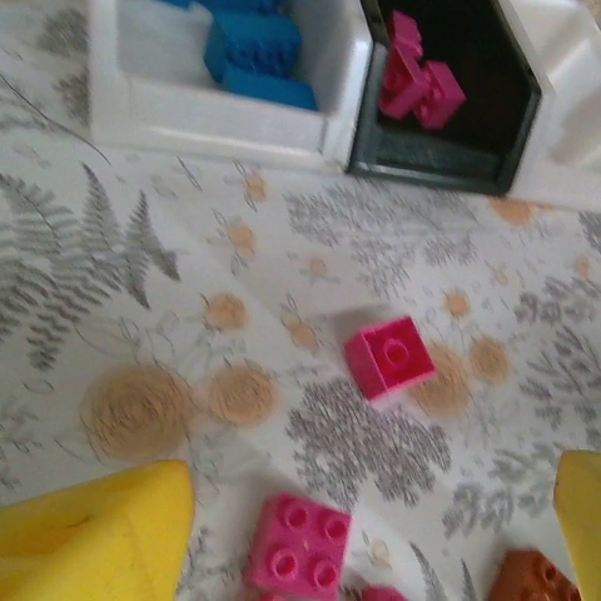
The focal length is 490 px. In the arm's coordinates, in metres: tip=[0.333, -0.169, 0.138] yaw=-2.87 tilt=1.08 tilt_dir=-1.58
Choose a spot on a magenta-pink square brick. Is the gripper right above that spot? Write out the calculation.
Magenta-pink square brick: pixel (298, 550)
Where the gripper would land: (231, 541)
Gap right in the picture ≈ 0.021 m
Gap up in the picture ≈ -0.004 m
Picture right, in the arm's axes = (cos(yaw), sin(yaw)) = (cos(-2.87), sin(-2.87)) = (-0.963, -0.268)
Picture up, in the arm's axes = (-sin(yaw), cos(yaw)) = (0.268, -0.963)
Move = gap right · picture right + gap up · picture up = 0.021 · (-0.963, -0.268) + (-0.004) · (0.268, -0.963) = (-0.021, -0.002) m
Goal = tip + move = (0.333, -0.169) + (-0.021, -0.002) = (0.312, -0.171) m
Distance to move = √((-0.021)² + (-0.002)²) = 0.021 m
Lined up (within 0.02 m)? 0.021 ≥ 0.02, so no
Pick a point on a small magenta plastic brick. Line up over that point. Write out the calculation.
Small magenta plastic brick: pixel (445, 97)
Where the gripper would land: (231, 541)
Gap right in the picture ≈ 0.100 m
Gap up in the picture ≈ 0.273 m
Picture right, in the arm's axes = (cos(yaw), sin(yaw)) = (cos(-2.87), sin(-2.87)) = (-0.963, -0.268)
Picture up, in the arm's axes = (-sin(yaw), cos(yaw)) = (0.268, -0.963)
Move = gap right · picture right + gap up · picture up = 0.100 · (-0.963, -0.268) + 0.273 · (0.268, -0.963) = (-0.023, -0.290) m
Goal = tip + move = (0.333, -0.169) + (-0.023, -0.290) = (0.310, -0.459) m
Distance to move = √((-0.023)² + (-0.290)²) = 0.291 m
Lined up before the move (within 0.02 m)? 0.291 ≥ 0.02, so no
